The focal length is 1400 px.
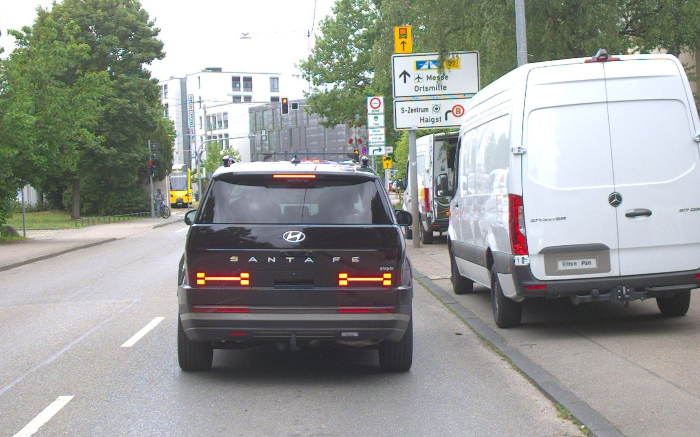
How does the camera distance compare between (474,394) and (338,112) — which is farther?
(338,112)

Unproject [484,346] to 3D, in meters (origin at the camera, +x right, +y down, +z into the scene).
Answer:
(1.31, 1.24, 13.59)

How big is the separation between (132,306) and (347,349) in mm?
7623

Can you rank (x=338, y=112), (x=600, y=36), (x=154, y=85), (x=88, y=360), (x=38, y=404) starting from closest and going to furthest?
1. (x=38, y=404)
2. (x=88, y=360)
3. (x=600, y=36)
4. (x=154, y=85)
5. (x=338, y=112)

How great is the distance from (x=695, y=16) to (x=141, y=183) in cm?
4497

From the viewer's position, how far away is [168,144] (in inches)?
3043

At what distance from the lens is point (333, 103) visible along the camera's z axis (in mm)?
72948

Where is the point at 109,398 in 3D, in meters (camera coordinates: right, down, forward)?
(-1.73, 1.29, 10.04)

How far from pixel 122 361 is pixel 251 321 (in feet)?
7.24

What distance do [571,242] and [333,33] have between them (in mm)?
61898

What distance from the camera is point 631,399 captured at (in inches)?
384

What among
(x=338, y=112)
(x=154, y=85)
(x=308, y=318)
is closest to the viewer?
(x=308, y=318)

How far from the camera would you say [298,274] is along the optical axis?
33.8 feet

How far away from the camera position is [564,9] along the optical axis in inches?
1116

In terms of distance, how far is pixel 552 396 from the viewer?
10.2 m

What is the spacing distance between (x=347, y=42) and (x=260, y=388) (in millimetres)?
62719

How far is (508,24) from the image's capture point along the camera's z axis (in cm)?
2842

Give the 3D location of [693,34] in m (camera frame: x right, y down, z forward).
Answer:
(7.08, -3.77, 28.86)

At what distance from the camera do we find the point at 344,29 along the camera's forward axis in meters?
70.5

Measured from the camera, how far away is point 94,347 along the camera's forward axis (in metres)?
13.2

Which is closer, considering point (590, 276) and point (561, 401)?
point (561, 401)

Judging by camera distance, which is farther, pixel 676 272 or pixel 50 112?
pixel 50 112

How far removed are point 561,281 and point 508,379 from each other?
1948 millimetres
